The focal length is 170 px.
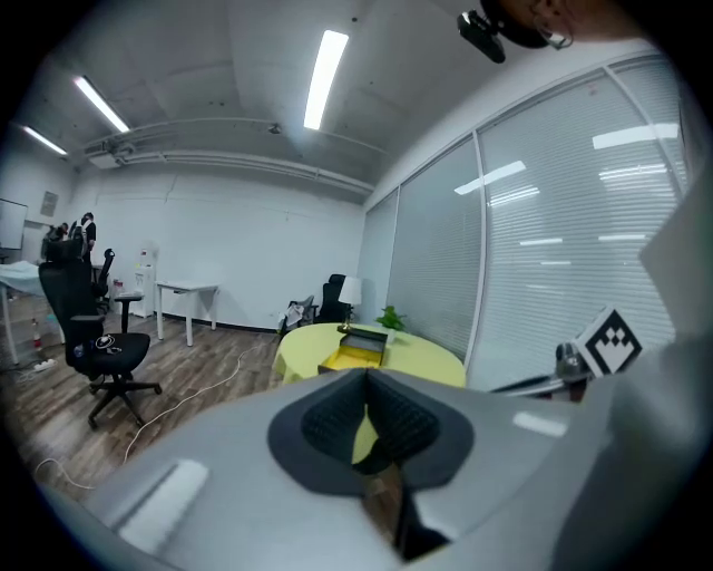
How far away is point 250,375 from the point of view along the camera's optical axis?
4.619ft

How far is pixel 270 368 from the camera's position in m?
1.625

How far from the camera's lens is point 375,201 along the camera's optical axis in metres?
2.543

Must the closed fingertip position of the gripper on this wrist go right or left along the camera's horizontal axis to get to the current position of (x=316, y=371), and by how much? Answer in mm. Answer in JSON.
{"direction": "left", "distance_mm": 163}

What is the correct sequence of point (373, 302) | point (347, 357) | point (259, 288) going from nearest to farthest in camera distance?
point (347, 357) < point (373, 302) < point (259, 288)

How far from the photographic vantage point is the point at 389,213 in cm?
210.6

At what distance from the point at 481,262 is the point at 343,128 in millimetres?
3024

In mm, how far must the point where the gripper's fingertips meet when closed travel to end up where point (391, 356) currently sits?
786

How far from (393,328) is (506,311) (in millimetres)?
654

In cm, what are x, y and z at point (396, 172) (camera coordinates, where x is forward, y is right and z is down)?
(201.8, 50.5, -153.4)

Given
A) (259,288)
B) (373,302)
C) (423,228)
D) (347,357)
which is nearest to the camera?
(347,357)

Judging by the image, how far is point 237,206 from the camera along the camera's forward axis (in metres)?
2.404

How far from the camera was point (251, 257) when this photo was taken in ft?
8.327

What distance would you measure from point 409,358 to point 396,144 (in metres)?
2.821

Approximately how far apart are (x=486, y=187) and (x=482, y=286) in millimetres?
655

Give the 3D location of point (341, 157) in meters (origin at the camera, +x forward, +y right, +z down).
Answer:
(2.664, -0.324, -2.343)

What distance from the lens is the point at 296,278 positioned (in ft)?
9.221

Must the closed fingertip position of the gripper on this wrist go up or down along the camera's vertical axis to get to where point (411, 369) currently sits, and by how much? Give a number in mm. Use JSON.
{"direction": "down", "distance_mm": 325}

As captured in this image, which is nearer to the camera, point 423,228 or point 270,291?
point 423,228

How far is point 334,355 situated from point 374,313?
1.474 m

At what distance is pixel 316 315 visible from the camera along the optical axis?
276.9 centimetres

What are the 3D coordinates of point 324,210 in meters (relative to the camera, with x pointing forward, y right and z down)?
(2.940, -0.637, -1.384)

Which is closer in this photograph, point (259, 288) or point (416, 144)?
point (416, 144)

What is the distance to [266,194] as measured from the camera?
8.433 feet

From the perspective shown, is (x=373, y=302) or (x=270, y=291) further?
(x=270, y=291)

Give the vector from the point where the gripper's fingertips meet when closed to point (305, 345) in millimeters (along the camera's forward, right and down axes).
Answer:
(689, -277, 253)

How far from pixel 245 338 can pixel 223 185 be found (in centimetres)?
270.1
